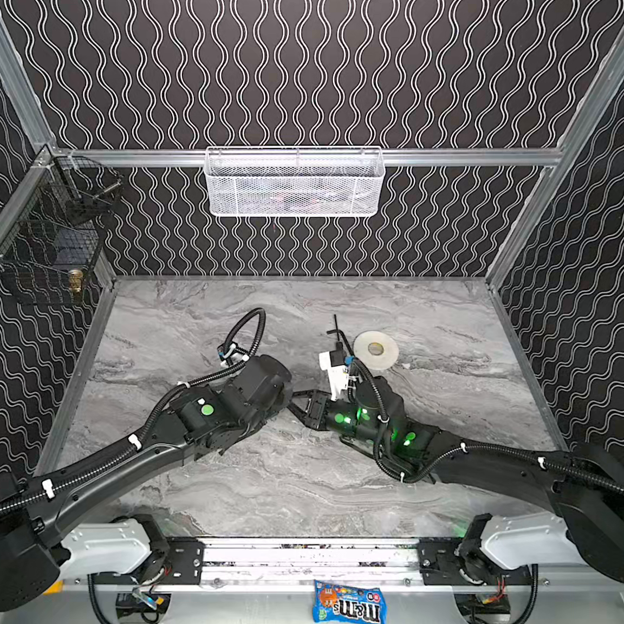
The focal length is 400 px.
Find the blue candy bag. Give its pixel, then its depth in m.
(332, 602), 0.700 m
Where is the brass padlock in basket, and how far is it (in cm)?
(76, 275), 82.4 cm
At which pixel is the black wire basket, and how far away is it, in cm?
(47, 248), 95.1 cm
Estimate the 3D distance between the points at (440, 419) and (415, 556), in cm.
30.1
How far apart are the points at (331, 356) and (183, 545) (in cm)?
45.8
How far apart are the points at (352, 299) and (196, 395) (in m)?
0.74
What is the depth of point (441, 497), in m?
0.83
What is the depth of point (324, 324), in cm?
111.4
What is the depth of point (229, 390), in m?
0.57
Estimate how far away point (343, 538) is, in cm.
78.6
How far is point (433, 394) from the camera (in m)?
0.99
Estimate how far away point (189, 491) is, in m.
0.84
